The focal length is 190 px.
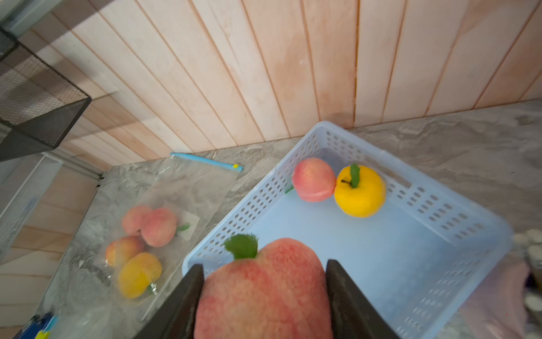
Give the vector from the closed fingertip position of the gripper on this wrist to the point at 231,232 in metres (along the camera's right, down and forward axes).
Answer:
(-0.052, 0.059, 0.248)

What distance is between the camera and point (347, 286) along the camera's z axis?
77 millimetres

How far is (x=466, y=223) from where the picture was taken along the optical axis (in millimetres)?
221

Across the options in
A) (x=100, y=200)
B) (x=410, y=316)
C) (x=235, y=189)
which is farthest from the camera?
(x=100, y=200)

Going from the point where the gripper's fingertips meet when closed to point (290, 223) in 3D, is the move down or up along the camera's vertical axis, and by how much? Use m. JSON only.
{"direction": "down", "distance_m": 0.049}

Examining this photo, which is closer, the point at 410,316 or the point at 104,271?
the point at 410,316

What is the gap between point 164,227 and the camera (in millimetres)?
419

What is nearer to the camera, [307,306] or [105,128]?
[307,306]

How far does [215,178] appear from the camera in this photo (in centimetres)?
49.0

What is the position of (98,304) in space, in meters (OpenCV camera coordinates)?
(-0.391, 0.310, 0.458)

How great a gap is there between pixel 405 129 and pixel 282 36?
27.6 cm

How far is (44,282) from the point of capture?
0.610 metres

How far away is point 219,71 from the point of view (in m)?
0.337

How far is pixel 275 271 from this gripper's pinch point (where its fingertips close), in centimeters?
1.2

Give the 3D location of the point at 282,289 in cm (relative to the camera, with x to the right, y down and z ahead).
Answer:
(1.0, 4.9, 8.2)

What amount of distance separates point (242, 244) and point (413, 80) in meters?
0.355

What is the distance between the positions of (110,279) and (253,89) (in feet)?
1.826

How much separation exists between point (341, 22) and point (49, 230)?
0.958 metres

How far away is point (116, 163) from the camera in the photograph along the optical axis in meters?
0.678

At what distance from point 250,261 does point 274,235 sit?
28.0 centimetres

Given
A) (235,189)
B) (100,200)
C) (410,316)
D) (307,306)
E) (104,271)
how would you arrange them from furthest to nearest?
(100,200) > (104,271) > (235,189) > (410,316) > (307,306)

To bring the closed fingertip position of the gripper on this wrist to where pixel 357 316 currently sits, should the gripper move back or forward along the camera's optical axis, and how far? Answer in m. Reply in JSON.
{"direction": "back", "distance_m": 0.029}

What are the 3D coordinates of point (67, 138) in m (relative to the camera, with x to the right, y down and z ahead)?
(-0.582, -0.080, 0.570)

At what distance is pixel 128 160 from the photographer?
650mm

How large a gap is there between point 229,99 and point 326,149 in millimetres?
214

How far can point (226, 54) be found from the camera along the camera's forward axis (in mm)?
311
